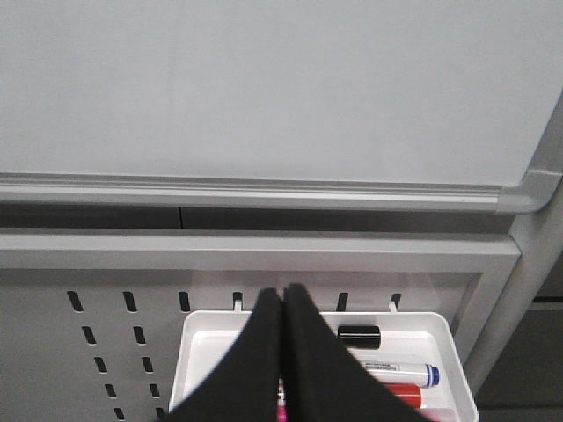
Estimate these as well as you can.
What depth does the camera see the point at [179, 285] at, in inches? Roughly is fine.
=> 12 inches
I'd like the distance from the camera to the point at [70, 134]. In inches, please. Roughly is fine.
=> 9 inches
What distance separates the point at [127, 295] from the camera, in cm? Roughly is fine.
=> 32 centimetres
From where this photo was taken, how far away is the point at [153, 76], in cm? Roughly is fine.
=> 21 centimetres
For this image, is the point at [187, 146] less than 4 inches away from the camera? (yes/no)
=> no
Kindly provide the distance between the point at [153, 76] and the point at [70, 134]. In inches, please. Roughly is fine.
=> 2 inches
